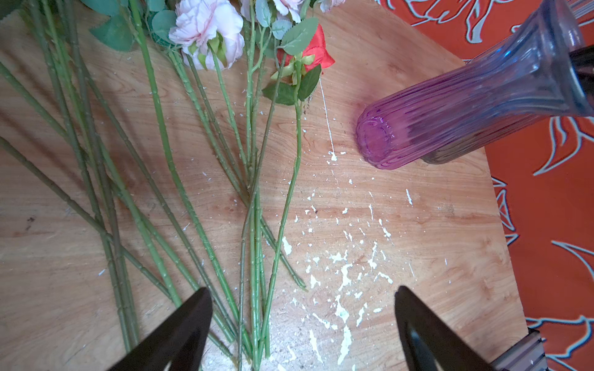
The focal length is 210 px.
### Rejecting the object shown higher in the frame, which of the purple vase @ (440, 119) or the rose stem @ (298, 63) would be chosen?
The purple vase.

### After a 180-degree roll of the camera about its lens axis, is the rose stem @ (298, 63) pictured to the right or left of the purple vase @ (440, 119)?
Right.

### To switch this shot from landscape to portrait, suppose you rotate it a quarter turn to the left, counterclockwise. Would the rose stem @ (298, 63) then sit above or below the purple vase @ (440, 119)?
Below.

